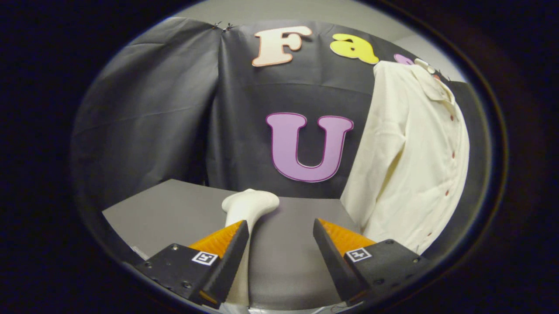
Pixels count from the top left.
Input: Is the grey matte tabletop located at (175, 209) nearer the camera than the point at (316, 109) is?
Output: Yep
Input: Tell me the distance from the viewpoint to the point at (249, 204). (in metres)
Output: 0.196
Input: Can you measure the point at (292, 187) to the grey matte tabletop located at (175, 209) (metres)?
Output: 0.447
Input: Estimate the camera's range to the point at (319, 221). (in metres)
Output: 0.132
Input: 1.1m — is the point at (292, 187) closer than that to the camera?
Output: Yep
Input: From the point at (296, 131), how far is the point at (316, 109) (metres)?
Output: 0.118
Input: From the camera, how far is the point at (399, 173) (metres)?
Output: 0.156
